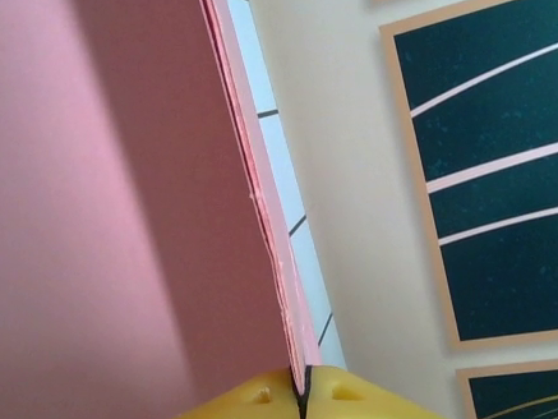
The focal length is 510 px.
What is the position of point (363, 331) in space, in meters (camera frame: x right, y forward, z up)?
(0.089, 0.527, -0.128)

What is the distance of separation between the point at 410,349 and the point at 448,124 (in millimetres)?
233

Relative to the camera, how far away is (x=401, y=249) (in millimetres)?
498

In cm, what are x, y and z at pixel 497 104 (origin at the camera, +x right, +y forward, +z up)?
(19.5, 44.4, 9.4)

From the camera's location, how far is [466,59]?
44.2 centimetres

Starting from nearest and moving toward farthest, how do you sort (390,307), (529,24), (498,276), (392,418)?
1. (392,418)
2. (529,24)
3. (498,276)
4. (390,307)

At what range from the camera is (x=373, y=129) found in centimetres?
47.7

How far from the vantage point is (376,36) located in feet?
1.50

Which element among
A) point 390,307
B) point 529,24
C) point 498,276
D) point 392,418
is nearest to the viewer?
point 392,418

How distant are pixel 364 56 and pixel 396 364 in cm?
31.5

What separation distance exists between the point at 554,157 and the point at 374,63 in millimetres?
182

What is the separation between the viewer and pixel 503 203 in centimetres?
46.3

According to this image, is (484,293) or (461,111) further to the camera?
(484,293)

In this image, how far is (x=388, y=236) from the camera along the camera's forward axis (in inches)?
19.61

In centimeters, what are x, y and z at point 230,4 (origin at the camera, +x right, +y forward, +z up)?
(-3.8, 39.8, 16.1)

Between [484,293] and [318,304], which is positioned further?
[484,293]

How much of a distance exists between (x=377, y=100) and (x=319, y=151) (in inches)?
2.86

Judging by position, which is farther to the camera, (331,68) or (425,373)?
(425,373)

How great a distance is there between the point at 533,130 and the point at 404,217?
0.14 m

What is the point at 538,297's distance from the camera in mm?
475

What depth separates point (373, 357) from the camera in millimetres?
532

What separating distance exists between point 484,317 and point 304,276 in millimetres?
198

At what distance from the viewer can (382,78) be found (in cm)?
46.4
